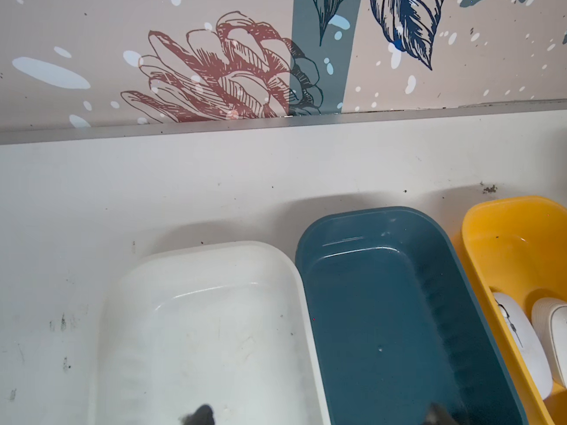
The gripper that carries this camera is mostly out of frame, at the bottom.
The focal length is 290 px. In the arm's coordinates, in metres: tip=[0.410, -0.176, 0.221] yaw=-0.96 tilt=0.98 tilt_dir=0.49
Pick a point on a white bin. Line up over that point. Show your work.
White bin: at (194, 321)
Going straight down, the gripper lands at: (278, 419)
Error right in the picture ≈ -0.088 m
Error up in the picture ≈ 0.081 m
Picture right, in the arm's axes = (cos(yaw), sin(yaw)) = (cos(-0.96), sin(-0.96)) = (0.574, -0.819)
Picture up, in the arm's axes = (-sin(yaw), cos(yaw)) = (0.819, 0.574)
Move = error right * picture right + error up * picture up = -0.088 * (0.574, -0.819) + 0.081 * (0.819, 0.574) = (0.016, 0.119) m
New position = tip + move = (0.410, -0.176) + (0.016, 0.119) = (0.426, -0.057) m
Distance to move = sqrt(0.016^2 + 0.119^2) = 0.120 m
Lined up before moving (within 0.02 m)? 0.120 >= 0.02, so no
